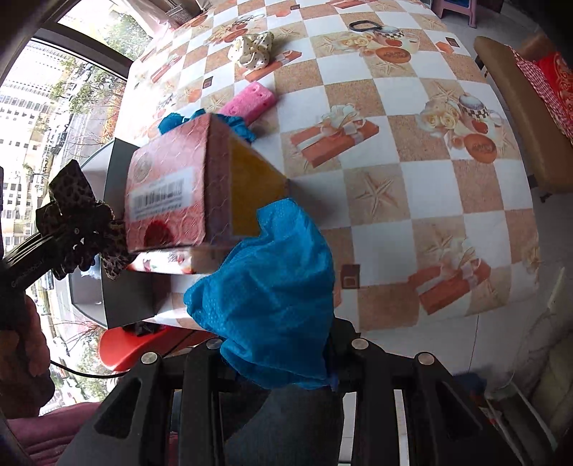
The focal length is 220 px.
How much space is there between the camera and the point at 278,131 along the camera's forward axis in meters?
0.248

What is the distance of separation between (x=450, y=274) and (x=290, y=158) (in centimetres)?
22.2

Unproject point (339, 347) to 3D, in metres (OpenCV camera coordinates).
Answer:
(0.019, 0.039, 0.077)

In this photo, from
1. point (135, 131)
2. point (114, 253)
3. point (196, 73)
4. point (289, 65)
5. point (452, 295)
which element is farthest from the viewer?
point (135, 131)

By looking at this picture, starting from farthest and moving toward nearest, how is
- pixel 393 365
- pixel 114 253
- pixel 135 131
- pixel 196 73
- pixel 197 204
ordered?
pixel 135 131
pixel 196 73
pixel 114 253
pixel 197 204
pixel 393 365

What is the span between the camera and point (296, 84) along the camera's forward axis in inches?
9.48

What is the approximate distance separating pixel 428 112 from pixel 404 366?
0.271 m

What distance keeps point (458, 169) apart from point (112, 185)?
17.58 inches

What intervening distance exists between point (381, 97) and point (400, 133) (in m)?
0.055

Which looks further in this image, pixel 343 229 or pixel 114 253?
pixel 343 229

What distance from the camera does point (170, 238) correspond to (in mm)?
108

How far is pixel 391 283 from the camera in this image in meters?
0.207

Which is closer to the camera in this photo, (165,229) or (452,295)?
(165,229)

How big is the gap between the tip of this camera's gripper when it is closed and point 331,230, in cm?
12.2

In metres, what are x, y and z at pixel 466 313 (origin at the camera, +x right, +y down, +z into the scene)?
(0.196, 0.075, 0.177)

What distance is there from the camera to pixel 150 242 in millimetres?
114

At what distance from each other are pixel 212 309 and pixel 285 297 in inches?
1.04

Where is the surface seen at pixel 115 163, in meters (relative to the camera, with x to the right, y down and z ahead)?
(-0.253, -0.120, 0.232)

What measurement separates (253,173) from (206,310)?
0.361 feet

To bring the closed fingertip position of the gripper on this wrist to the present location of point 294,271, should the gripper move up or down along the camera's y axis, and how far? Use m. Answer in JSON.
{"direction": "up", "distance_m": 0.027}

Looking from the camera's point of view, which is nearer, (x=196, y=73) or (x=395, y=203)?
(x=395, y=203)

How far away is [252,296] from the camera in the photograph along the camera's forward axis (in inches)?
2.79

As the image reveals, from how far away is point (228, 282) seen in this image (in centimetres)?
7.2

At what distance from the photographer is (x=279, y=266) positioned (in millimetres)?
79

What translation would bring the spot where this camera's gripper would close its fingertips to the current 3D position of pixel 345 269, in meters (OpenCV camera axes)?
(0.057, -0.011, 0.094)

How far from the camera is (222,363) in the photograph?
7.1cm

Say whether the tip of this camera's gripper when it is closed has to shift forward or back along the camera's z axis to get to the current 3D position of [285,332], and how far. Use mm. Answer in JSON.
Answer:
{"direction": "back", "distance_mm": 61}
